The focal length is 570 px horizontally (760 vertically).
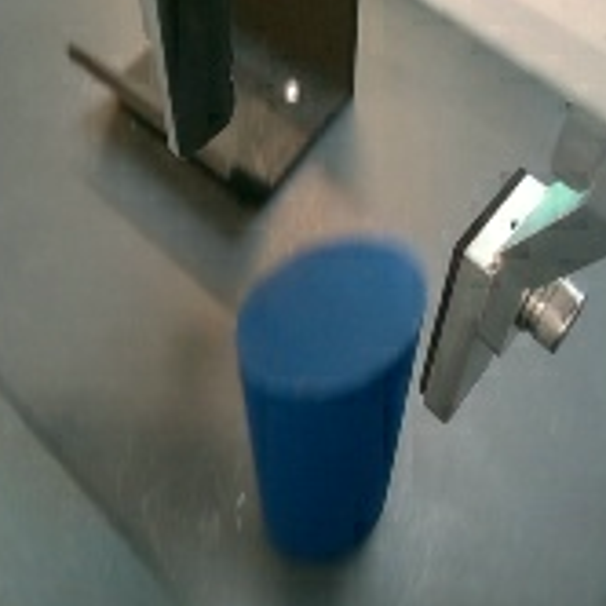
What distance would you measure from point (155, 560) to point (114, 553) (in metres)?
0.021

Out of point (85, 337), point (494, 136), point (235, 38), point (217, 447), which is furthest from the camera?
point (235, 38)

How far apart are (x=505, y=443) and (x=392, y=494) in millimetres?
52

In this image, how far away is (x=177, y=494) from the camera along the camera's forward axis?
0.772 feet

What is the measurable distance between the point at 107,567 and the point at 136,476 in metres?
0.043

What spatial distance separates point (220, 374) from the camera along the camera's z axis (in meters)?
0.261

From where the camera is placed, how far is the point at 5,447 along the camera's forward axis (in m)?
0.220

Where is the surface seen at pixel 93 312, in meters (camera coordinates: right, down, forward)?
(-0.104, 0.004, 0.279)

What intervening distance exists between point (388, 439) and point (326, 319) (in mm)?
44

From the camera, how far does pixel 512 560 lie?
0.723ft

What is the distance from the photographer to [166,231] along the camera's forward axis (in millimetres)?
301

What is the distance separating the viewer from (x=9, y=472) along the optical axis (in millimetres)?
211

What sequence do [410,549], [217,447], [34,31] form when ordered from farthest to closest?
[34,31]
[217,447]
[410,549]

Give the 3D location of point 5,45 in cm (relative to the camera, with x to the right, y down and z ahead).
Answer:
(-19.8, -12.8, 37.8)

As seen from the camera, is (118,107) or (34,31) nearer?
(118,107)

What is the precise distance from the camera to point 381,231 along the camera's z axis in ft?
0.976

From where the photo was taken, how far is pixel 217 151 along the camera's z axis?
273mm

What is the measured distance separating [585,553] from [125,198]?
25.5cm

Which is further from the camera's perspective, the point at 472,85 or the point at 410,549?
the point at 472,85

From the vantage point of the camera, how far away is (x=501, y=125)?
0.330 meters

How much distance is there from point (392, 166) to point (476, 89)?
0.233 ft

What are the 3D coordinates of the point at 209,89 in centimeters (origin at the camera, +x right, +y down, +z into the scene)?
(-2.6, -4.5, 16.2)

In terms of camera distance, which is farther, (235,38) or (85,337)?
(235,38)
